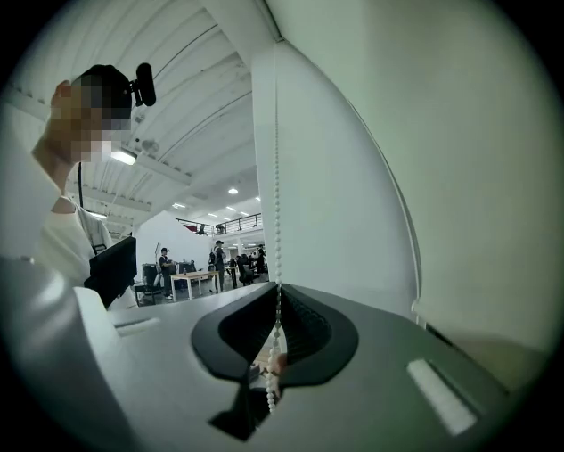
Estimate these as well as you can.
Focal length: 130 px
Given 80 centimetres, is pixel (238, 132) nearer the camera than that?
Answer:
No.
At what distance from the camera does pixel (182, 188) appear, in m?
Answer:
Close to 1.965 metres.
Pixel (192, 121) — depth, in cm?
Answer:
106.3 centimetres from the camera.
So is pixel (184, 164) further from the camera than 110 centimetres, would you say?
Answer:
Yes.
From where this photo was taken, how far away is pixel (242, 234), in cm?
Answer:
Estimated at 430.7 centimetres.
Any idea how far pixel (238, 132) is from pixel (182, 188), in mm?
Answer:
Roughly 1425 millimetres.
